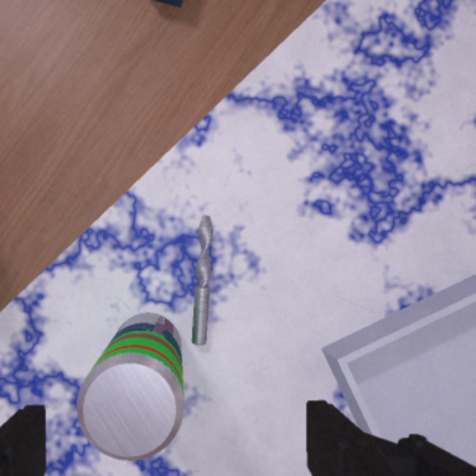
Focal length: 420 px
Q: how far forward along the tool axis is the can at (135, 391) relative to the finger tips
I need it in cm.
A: 6 centimeters
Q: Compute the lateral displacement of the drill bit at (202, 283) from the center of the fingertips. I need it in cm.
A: Right by 2 centimeters
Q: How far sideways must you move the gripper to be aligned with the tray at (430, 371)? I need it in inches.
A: Right by 8 inches
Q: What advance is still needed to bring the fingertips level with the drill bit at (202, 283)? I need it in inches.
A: 7 inches
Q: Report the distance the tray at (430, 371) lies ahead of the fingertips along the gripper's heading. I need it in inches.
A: 7 inches
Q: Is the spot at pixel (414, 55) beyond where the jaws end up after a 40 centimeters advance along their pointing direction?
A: No
